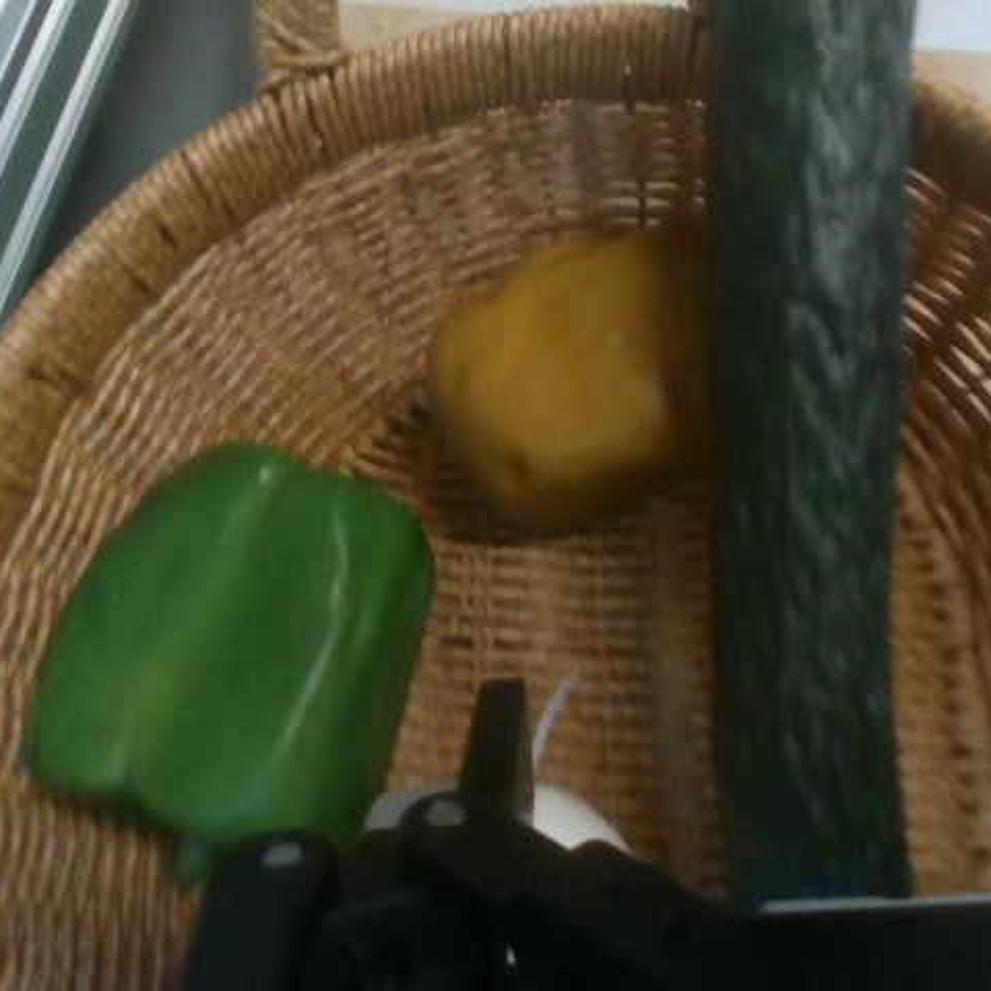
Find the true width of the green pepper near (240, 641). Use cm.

Around 7.0 centimeters

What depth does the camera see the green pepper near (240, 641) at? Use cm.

Around 24.1 centimeters

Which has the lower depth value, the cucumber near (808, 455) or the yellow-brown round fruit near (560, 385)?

The cucumber

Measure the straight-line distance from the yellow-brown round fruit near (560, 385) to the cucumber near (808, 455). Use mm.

Around 68 millimeters

